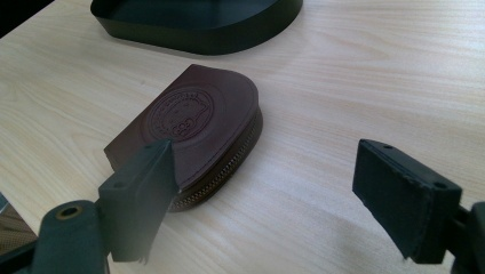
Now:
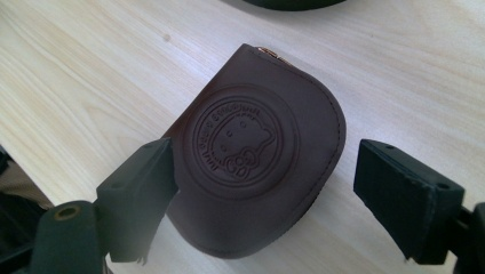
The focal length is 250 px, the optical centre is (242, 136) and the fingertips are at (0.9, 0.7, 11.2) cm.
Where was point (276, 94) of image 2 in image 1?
[210, 83]
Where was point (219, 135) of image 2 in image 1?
[168, 114]
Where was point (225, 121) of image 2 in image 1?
[174, 105]
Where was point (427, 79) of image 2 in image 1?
[324, 72]
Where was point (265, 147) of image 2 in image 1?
[201, 114]
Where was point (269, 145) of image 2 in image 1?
[204, 112]
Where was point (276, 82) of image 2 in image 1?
[210, 77]
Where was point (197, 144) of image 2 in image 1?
[151, 123]
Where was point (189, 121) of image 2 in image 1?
[146, 113]
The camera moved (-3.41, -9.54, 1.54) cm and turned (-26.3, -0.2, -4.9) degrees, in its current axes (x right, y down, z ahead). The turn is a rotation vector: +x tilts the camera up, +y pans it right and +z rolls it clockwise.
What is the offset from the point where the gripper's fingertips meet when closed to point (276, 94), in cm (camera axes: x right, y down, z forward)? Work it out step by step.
Match in image 1: (210, 83)
Lens distortion: small
Corrected for the turn = (210, 83) rotated by (26.3, 0.2, 4.9) degrees = (215, -65)
Shift in y = -65 - 94 = -159 px
Pixels from centre = -65 - 136 = -201 px
Depth = (focal length × move down - pixels from centre × move ahead) / shift = (250 × (-9.54) - (-201) × 1.54) / (-159) = (-2385 - (-309.54)) / (-159) = -2075.46 / (-159) = 13.1 cm
Right of the camera = (x - centre x) × depth / focal length = (276 - 242) × 13.1 / 250 = 1.8 cm
Down from the camera = (y - centre y) × depth / focal length = (94 - 136) × 13.1 / 250 = -2.2 cm
Offset = (right, down, depth) - fingertips = (1.8, -2.2, 13.1) - (0.9, 0.7, 11.2) = (0.9, -2.9, 1.9) cm
Would the fingertips close on that exact spot? no
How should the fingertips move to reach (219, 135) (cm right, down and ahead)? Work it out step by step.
Match in image 1: (168, 114)
Lens distortion: small
Corrected for the turn = (168, 114) rotated by (26.3, 0.2, 4.9) degrees = (164, -24)
Shift in y = -24 - 135 = -159 px
Pixels from centre = -24 - 136 = -160 px
Depth = (focal length × move down - pixels from centre × move ahead) / shift = (250 × (-9.54) - (-160) × 1.54) / (-159) = (-2385 - (-246.4)) / (-159) = -2138.6 / (-159) = 13.5 cm
Right of the camera = (x - centre x) × depth / focal length = (219 - 242) × 13.5 / 250 = -1.2 cm
Down from the camera = (y - centre y) × depth / focal length = (135 - 136) × 13.5 / 250 = -0.1 cm
Offset = (right, down, depth) - fingertips = (-1.2, -0.1, 13.5) - (0.9, 0.7, 11.2) = (-2.1, -0.8, 2.3) cm
Would the fingertips close on that exact spot? no
